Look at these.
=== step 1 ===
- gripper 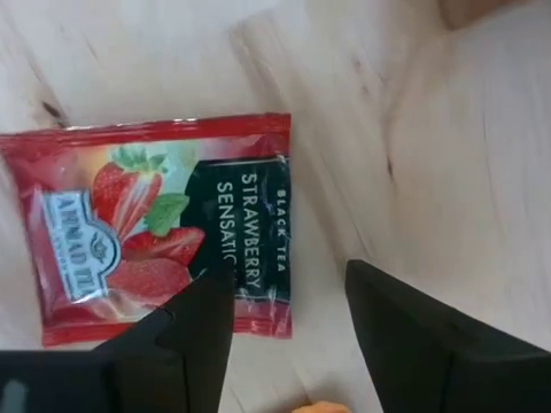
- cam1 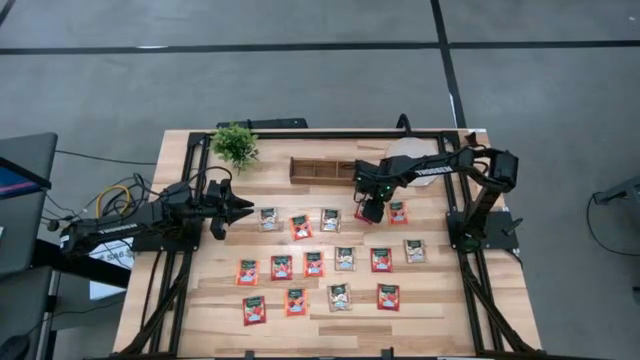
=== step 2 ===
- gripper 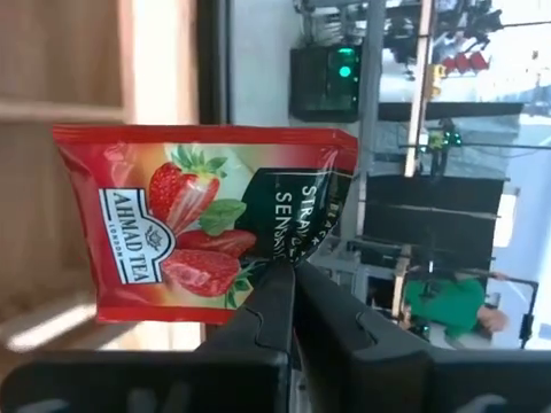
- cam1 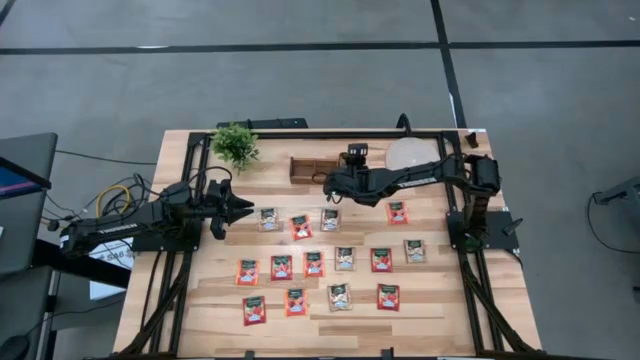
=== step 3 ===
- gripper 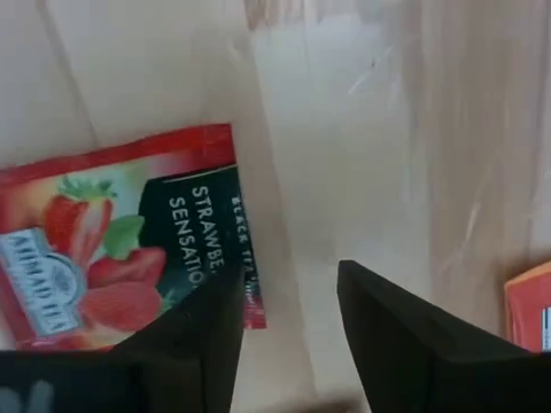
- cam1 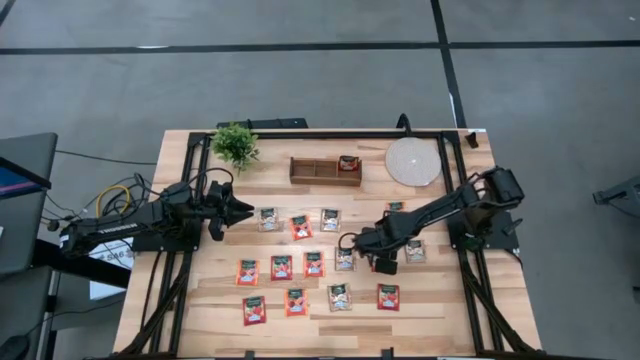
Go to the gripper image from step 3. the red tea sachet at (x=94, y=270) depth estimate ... 0.102m
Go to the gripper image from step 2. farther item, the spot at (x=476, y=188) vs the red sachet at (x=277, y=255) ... the spot at (x=476, y=188)
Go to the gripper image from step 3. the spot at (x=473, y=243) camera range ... 0.125m
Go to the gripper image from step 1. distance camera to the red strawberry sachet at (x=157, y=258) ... 0.106m
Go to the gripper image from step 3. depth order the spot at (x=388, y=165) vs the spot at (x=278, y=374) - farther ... the spot at (x=278, y=374)
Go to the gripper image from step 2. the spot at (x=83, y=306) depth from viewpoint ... 0.158m
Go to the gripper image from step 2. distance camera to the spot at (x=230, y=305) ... 0.113m
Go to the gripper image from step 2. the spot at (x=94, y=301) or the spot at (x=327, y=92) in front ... the spot at (x=94, y=301)
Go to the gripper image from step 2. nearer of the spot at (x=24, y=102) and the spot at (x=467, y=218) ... the spot at (x=24, y=102)
